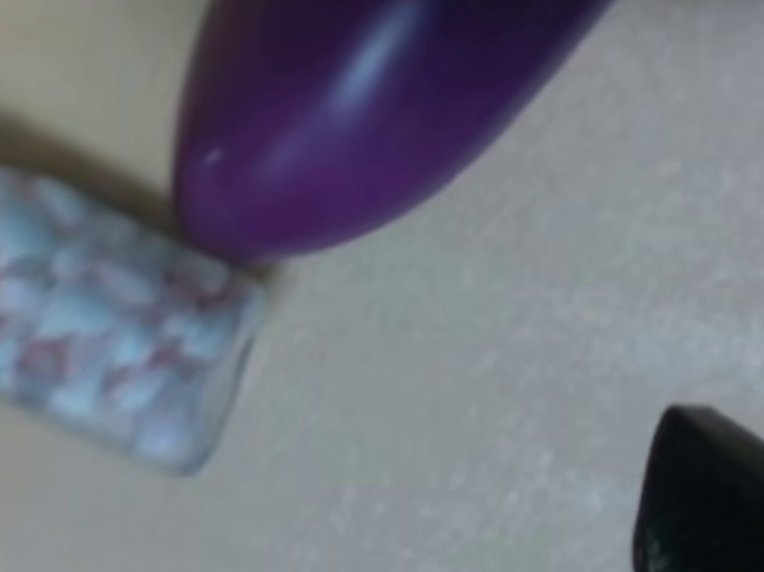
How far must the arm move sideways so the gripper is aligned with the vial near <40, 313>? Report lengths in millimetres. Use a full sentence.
Relative to the jaws, the side-to-side position of the vial near <40, 313> is 34 millimetres left.
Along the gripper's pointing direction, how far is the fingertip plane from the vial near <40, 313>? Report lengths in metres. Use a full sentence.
Moving straight along its axis, the tool tip reaches the level of the vial near <40, 313> after 0.067 metres.
